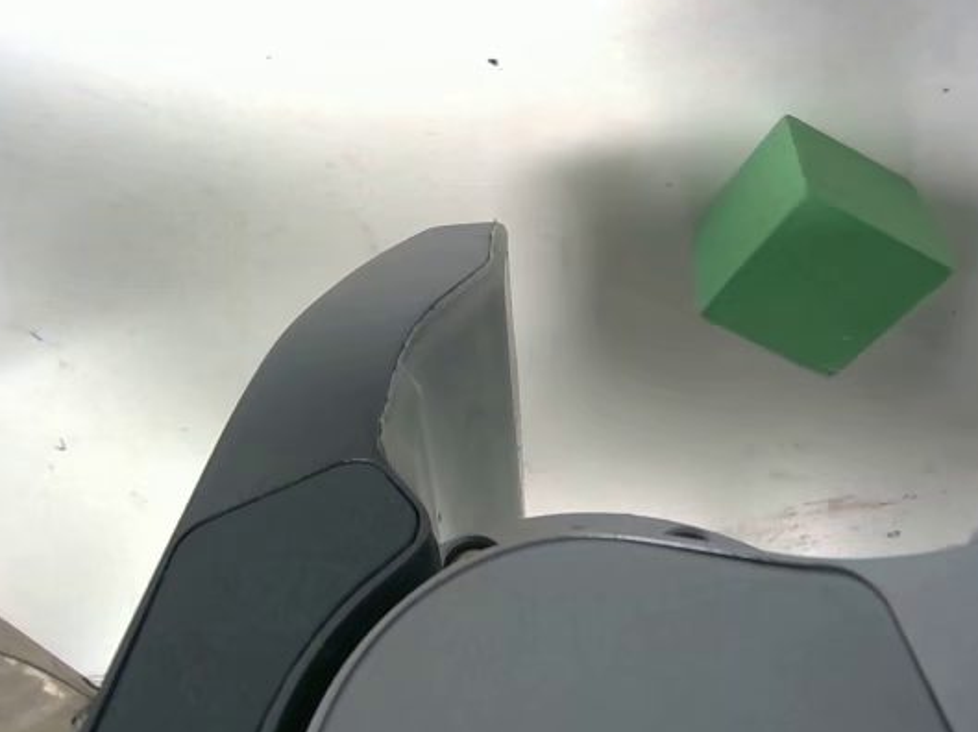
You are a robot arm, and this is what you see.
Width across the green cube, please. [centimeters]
5.5
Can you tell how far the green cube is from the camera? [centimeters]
15.6
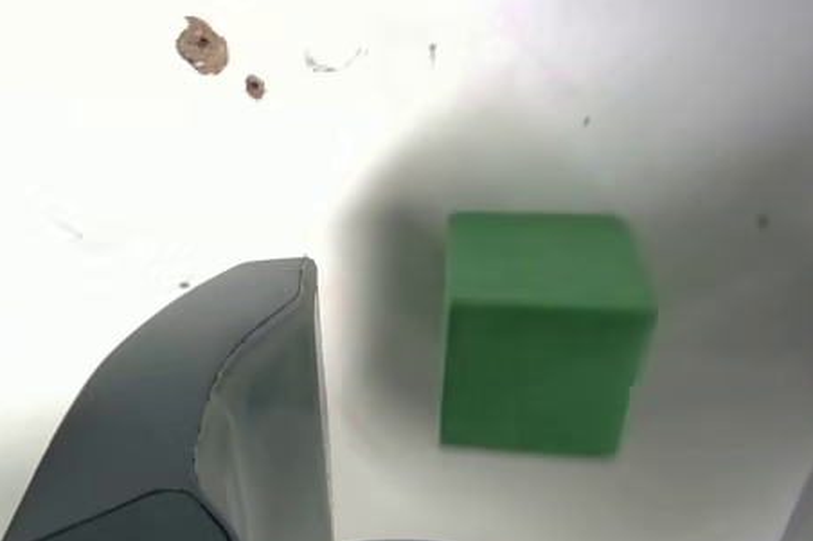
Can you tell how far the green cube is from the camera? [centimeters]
13.5
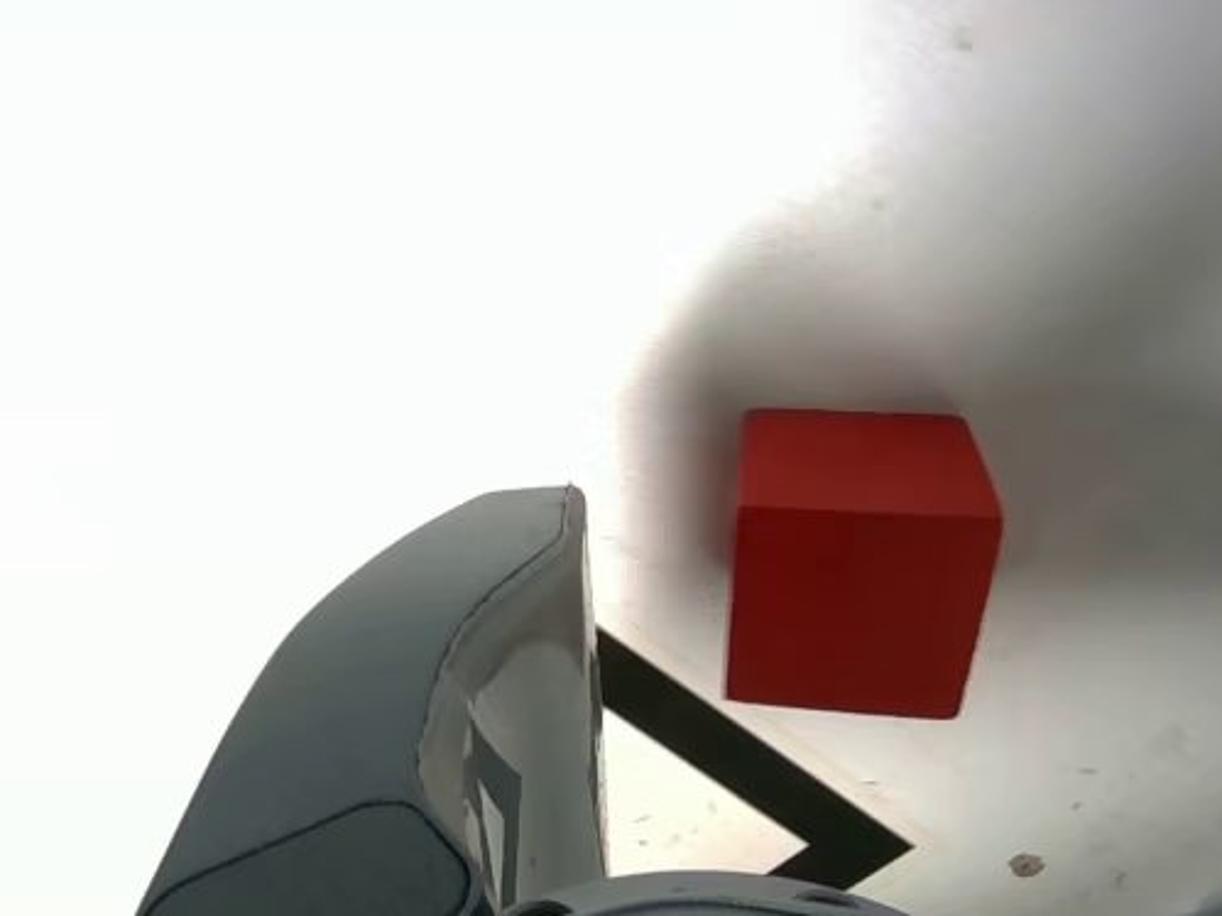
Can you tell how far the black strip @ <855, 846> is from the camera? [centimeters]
23.7
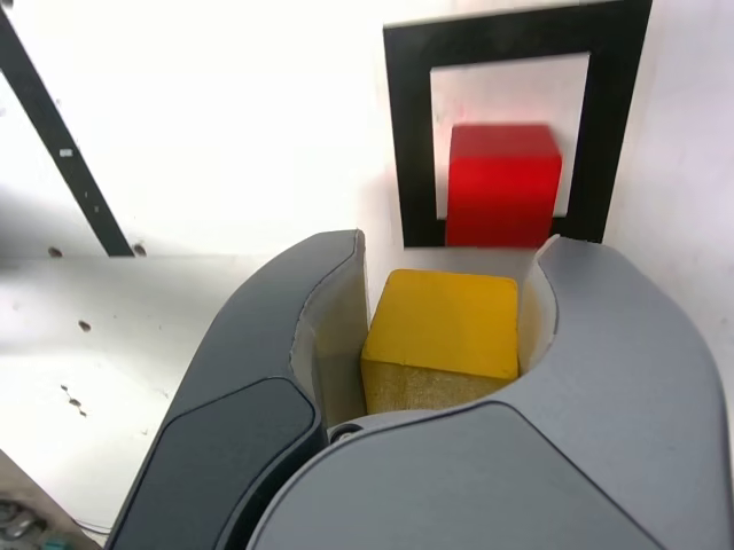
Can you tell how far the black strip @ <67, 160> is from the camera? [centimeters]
24.5
